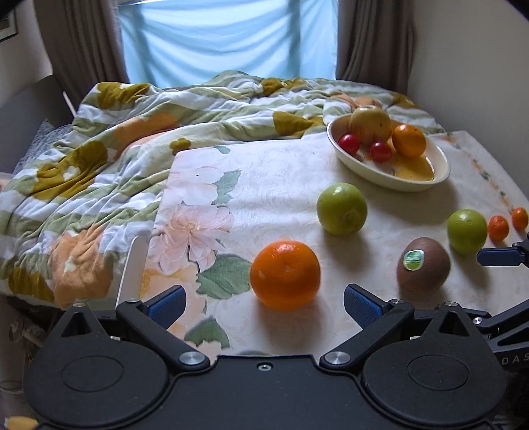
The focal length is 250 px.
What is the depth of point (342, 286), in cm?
20.9
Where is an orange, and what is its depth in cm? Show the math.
Position in the image: (285, 272)
Endpoints: (250, 275), (320, 275)
Size in pixels = 320 − 250 = 70 px
Real size ≈ 5.4 cm
Depth = focal length × real size ÷ size in pixels = 250 × 5.4 ÷ 70 = 19.3 cm
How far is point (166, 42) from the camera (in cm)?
104.3
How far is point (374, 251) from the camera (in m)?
0.231
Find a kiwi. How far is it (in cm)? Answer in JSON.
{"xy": [425, 269], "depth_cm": 17.6}
